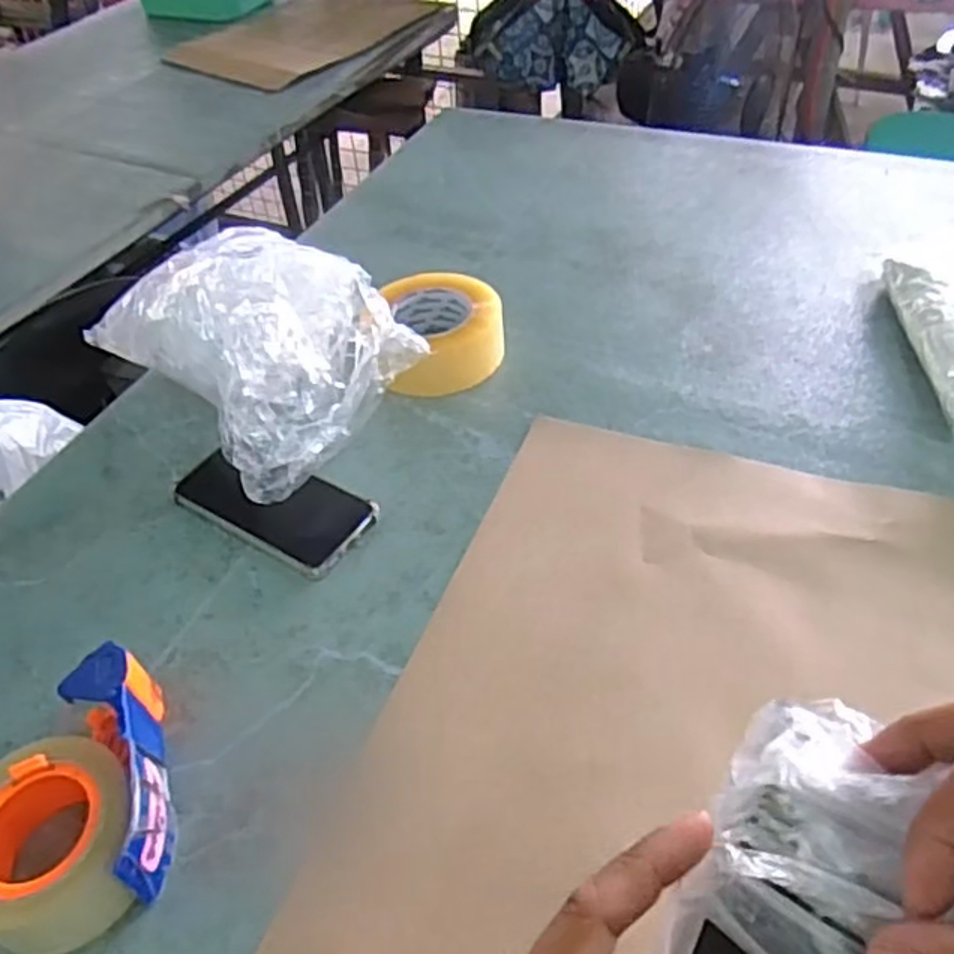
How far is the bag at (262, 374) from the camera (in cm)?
76.0
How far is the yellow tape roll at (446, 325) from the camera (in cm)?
79.7
